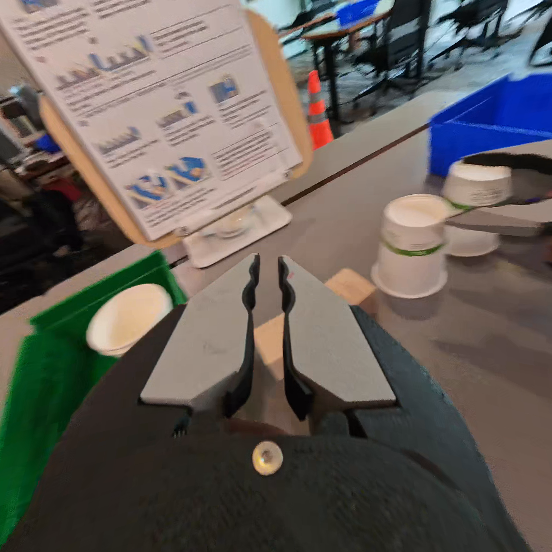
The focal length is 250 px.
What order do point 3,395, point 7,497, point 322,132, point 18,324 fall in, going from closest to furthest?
point 7,497 → point 3,395 → point 18,324 → point 322,132

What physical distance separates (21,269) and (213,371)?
2965 millimetres

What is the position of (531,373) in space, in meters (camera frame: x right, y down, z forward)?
(0.252, 0.097, 0.256)

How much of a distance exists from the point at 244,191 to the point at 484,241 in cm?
34.9

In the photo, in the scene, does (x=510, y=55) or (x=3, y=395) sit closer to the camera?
(x=3, y=395)

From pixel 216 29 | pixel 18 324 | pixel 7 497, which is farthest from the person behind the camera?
pixel 18 324

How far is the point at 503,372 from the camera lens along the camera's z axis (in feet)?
0.86

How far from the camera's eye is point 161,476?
0.150ft

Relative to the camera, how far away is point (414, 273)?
0.32 meters

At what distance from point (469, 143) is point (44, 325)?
28.22 inches

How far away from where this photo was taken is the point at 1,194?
4.865 feet

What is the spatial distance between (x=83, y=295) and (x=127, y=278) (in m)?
0.07

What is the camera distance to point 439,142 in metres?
0.46

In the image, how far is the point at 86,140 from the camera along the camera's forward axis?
330 millimetres

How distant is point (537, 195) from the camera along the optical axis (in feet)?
0.86

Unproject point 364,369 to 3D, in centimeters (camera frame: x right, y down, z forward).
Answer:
(2.5, 2.6, 7.2)

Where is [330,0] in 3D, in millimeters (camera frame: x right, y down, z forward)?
(919, -4670, 4439)

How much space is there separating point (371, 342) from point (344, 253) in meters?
0.37

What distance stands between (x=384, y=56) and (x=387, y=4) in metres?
0.54

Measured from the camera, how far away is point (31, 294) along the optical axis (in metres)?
2.04

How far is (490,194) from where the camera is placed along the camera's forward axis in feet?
1.01

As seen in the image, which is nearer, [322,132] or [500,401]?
[500,401]
